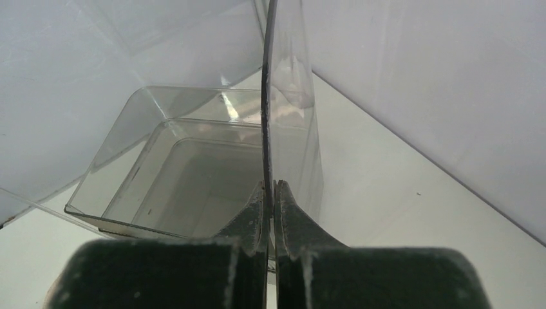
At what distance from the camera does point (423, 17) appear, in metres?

0.285 metres

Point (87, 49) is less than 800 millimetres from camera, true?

yes

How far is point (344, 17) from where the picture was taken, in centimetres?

39.0 centimetres

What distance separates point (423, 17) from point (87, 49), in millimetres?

489 millimetres

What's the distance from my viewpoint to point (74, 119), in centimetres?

50.3 centimetres

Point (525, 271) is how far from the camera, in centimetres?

31.2 centimetres

